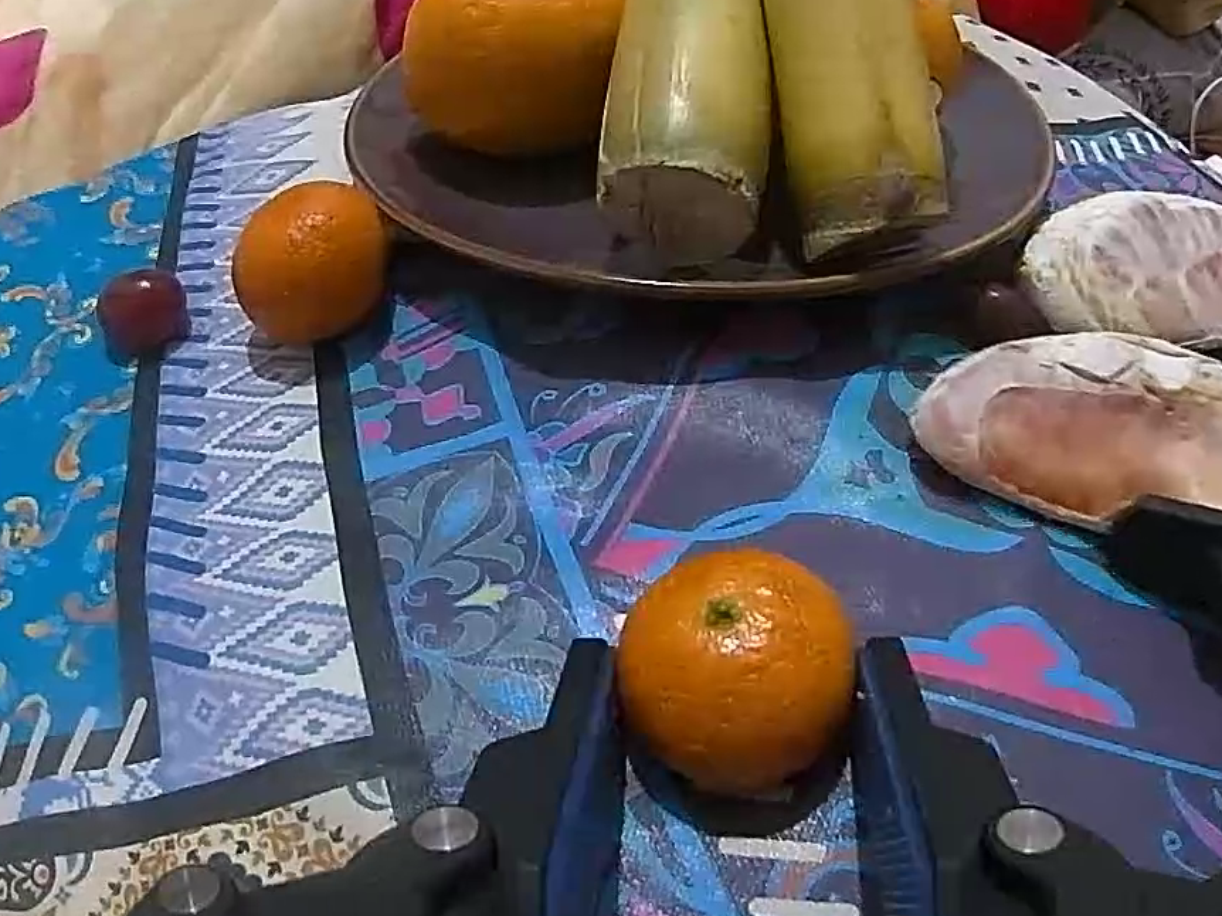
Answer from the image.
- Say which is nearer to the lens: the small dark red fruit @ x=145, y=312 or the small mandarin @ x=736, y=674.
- The small mandarin
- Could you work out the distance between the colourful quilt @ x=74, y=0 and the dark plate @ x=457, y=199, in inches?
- 17.7 inches
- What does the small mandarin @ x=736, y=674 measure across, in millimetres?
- 31 millimetres
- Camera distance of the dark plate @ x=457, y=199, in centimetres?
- 20.0 centimetres
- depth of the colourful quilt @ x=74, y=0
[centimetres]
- 37.3 centimetres
